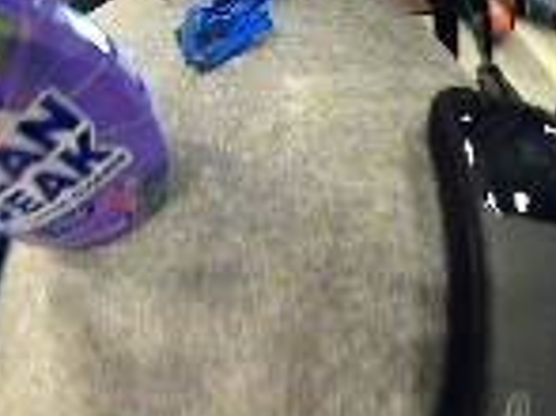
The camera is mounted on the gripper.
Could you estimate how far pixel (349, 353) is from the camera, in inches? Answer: About 4.1 inches.
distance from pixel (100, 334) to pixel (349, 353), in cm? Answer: About 11.5 centimetres.
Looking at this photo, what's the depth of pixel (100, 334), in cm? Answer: About 11.0 centimetres.
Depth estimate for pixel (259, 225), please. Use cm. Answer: About 13.2 centimetres.
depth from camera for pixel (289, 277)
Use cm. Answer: About 11.9 centimetres.
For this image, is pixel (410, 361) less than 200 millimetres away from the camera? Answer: Yes.
